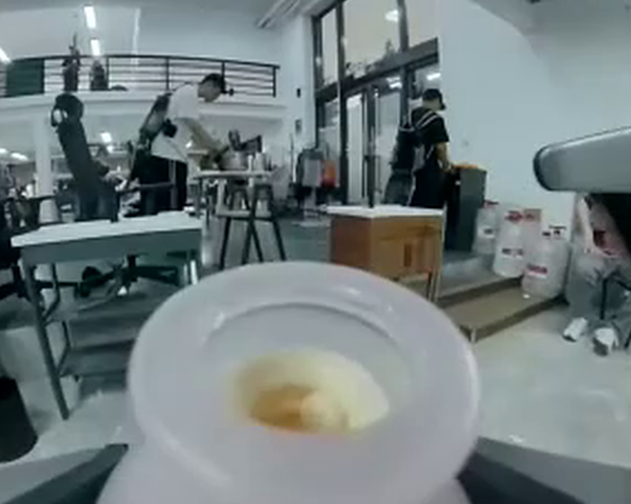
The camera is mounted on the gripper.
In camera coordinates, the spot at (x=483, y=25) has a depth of 328 centimetres.
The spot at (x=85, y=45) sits 518 centimetres from the camera.
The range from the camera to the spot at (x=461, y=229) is 323 centimetres.
